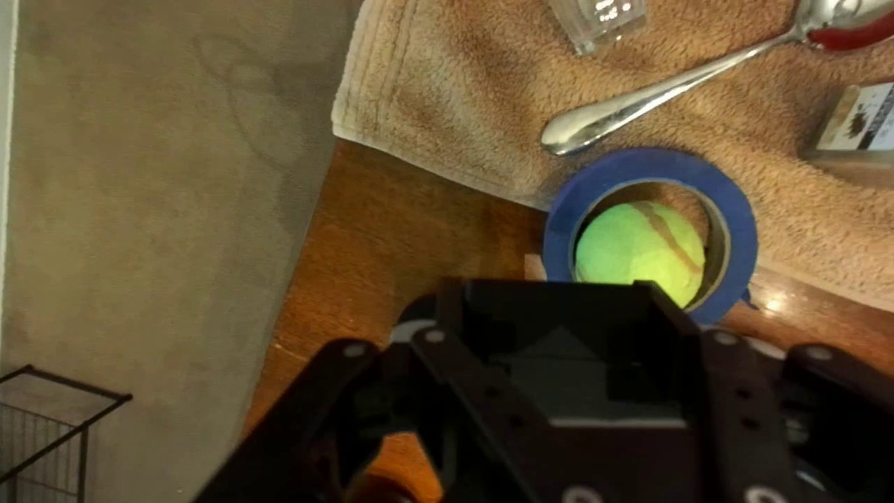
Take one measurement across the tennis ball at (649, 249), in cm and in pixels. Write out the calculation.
Real size ≈ 6.3 cm
Edge pixels: (582, 233), (703, 263)
Apparent size = √((703 - 582)² + (263 - 233)²) = 125 px
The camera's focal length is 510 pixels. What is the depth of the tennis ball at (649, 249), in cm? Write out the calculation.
Distance = focal length · real size / apparent size = 510 · 6.3 / 125 = 25.7 cm
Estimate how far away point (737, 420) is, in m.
0.09
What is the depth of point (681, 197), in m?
0.28
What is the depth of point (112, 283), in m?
1.24
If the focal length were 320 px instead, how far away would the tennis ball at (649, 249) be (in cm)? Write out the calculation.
Distance = focal length · real size / apparent size = 320 · 6.3 / 125 = 16.1 cm
